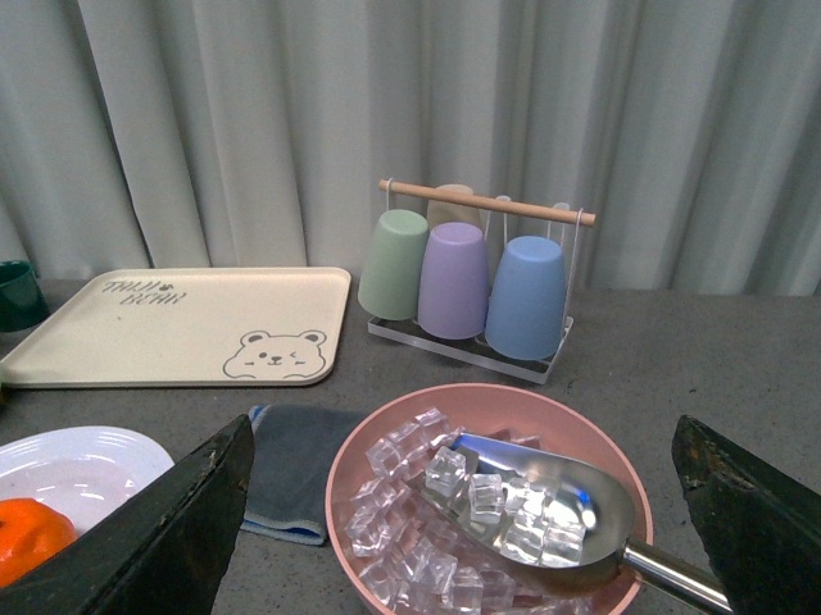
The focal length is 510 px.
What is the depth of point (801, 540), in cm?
7.0
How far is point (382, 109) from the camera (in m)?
0.64
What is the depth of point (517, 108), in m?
0.66
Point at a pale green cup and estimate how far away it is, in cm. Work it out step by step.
Location: (389, 285)
Endpoints: (385, 318), (401, 210)
Size in pixels = sqrt((401 - 385)^2 + (318 - 210)^2) = 109 px
True size: about 12.1 cm
Depth = focal length * true size / size in pixels = 510 * 12.1 / 109 = 56.6 cm
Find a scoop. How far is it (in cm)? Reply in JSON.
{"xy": [592, 496], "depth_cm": 31.2}
